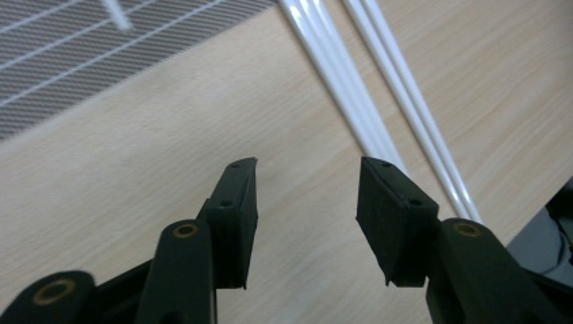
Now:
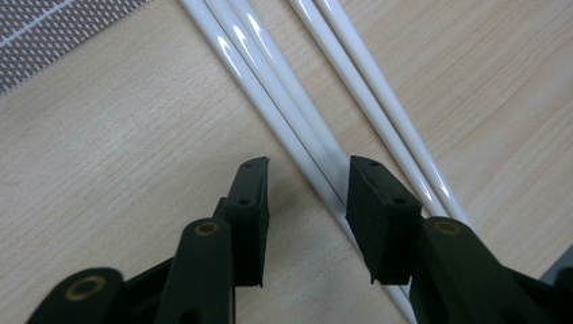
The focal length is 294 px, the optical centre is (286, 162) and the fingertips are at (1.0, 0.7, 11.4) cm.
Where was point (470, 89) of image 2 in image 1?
[469, 100]
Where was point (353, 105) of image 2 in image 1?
[393, 103]
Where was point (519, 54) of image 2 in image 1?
[500, 80]
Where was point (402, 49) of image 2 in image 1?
[426, 66]
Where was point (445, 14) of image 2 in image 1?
[454, 46]
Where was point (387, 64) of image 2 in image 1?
[416, 75]
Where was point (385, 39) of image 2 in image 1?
[415, 59]
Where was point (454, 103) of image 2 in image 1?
[458, 109]
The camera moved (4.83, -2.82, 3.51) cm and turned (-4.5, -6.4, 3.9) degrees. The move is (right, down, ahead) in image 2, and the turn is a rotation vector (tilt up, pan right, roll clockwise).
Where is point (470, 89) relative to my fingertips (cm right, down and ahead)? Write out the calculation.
Match in image 1: (469, 100)
Lens distortion: small
Without the rotation = (469, 100) rotated by (4.5, 6.4, -3.9) degrees = (517, 54)
Shift in x = 517 - 470 = 47 px
Pixels from centre = 517 - 286 = 231 px
Depth = (focal length * move right - pixels from centre * move ahead) / shift = (294 * 4.83 - 231 * 3.51) / 47 = (1420.02 - 810.81) / 47 = 609.21 / 47 = 13.0 cm
Right of the camera = (x - centre x) * depth / focal length = (470 - 286) * 13.0 / 294 = 8.1 cm
Down from the camera = (y - centre y) * depth / focal length = (89 - 162) * 13.0 / 294 = -3.2 cm
From the fingertips = (right, down, depth) - fingertips = (8.1, -3.2, 13.0) - (1.0, 0.7, 11.4) = (7.1, -3.9, 1.6) cm
If I closed now, would that point be between the fingertips? no
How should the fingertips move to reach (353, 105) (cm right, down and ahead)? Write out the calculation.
Match in image 1: (393, 103)
Lens distortion: small
Without the rotation = (393, 103) rotated by (4.5, 6.4, -3.9) degrees = (429, 66)
Shift in x = 429 - 353 = 76 px
Pixels from centre = 429 - 286 = 143 px
Depth = (focal length * move right - pixels from centre * move ahead) / shift = (294 * 4.83 - 143 * 3.51) / 76 = (1420.02 - 501.93) / 76 = 918.09 / 76 = 12.1 cm
Right of the camera = (x - centre x) * depth / focal length = (353 - 286) * 12.1 / 294 = 2.8 cm
Down from the camera = (y - centre y) * depth / focal length = (105 - 162) * 12.1 / 294 = -2.3 cm
From the fingertips = (right, down, depth) - fingertips = (2.8, -2.3, 12.1) - (1.0, 0.7, 11.4) = (1.8, -3.0, 0.7) cm
If I closed now, would that point be between the fingertips? no
